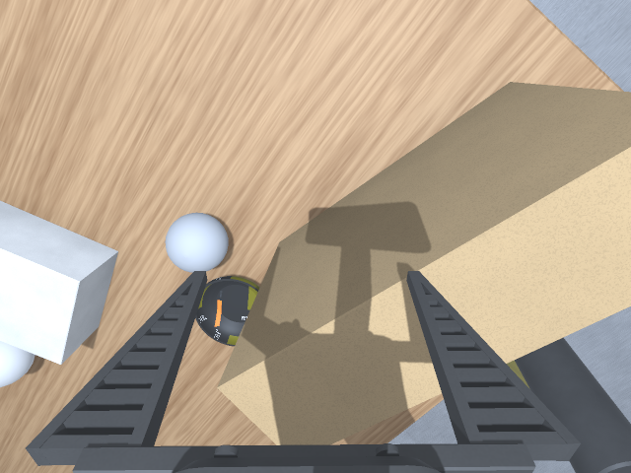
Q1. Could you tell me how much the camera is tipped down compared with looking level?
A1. 66°.

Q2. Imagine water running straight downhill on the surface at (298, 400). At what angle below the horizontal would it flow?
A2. 0°.

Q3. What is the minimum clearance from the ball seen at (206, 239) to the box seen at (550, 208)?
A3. 4.5 cm.

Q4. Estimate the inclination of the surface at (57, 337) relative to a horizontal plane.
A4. 0°.

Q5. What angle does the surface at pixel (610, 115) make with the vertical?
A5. 0°.

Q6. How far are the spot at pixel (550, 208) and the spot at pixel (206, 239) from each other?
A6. 26.8 cm.

